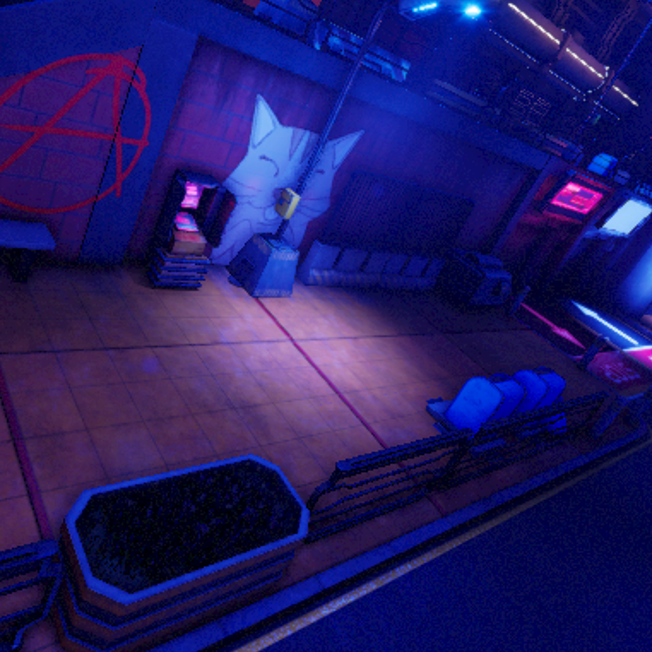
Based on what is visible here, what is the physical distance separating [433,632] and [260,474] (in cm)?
266

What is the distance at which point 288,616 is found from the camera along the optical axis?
586 centimetres

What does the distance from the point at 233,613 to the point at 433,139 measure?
36.1ft

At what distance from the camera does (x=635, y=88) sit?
29.1 meters

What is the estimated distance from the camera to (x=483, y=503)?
8666 mm

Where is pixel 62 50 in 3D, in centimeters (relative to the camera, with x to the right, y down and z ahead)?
(-354, -371, 670)

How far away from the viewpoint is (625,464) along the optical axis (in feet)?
41.3

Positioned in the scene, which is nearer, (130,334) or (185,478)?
(185,478)

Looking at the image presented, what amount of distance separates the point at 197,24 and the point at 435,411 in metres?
7.47

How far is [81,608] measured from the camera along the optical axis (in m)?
4.17

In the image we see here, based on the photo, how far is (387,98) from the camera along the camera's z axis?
10.8 meters

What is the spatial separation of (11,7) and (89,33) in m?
0.99

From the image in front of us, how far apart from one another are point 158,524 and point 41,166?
5.66m

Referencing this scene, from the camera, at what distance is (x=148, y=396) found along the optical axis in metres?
7.14

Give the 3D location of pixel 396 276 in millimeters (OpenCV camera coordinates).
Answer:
(1793, -1394, 14590)

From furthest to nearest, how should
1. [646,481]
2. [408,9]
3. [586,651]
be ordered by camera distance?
[646,481], [408,9], [586,651]

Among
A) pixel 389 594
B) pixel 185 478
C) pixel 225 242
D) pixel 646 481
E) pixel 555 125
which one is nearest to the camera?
pixel 185 478

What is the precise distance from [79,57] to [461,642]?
8.62m

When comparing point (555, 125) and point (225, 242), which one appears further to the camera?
point (555, 125)

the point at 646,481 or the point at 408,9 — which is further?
the point at 646,481

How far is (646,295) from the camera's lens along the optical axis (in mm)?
24816

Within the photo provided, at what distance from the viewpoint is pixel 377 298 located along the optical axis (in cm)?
1371

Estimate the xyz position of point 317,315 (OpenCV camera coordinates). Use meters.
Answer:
(-0.22, -0.28, 11.40)
